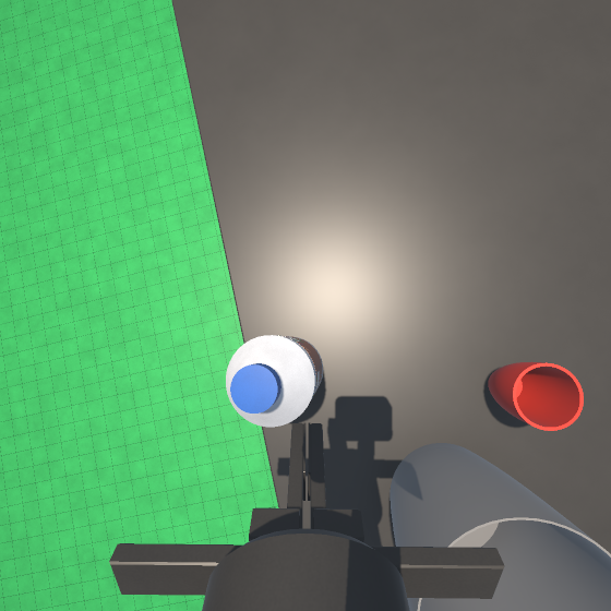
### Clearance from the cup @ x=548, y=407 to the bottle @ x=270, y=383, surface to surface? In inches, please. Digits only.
6.0

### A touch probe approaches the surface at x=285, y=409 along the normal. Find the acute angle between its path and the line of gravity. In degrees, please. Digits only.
56

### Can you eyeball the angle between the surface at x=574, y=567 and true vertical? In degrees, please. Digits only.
1

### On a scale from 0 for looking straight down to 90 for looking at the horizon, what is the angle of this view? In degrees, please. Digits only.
8

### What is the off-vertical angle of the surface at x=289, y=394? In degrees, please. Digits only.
34

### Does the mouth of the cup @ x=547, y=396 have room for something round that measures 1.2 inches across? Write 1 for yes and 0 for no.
1

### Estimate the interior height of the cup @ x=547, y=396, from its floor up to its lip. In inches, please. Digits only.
2.9

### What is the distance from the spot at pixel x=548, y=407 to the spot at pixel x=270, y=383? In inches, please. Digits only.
9.9

